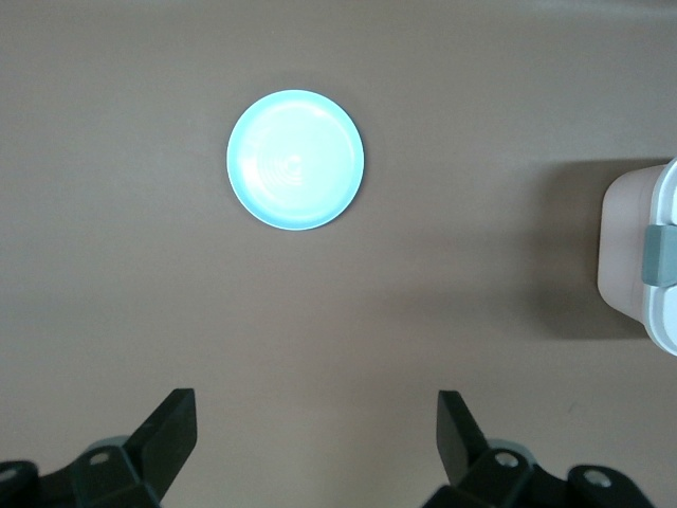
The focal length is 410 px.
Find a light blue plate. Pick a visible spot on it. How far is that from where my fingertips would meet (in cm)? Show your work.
Where the fingertips would meet: pixel (316, 413), depth ≈ 16.4 cm
Light blue plate: pixel (294, 159), depth ≈ 56.6 cm
Forward = object depth − fingertip depth = 56.6 − 16.4 = 40.2 cm
Right of the fingertips ≈ -5.5 cm
Down from the fingertips ≈ -19.9 cm
Distance = √(forward² + right² + down²) = √(40.2² + (-5.5)² + (-19.9)²) = 45.2 cm
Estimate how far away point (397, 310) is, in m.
0.598
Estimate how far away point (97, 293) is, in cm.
60.2
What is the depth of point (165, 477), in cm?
12.4
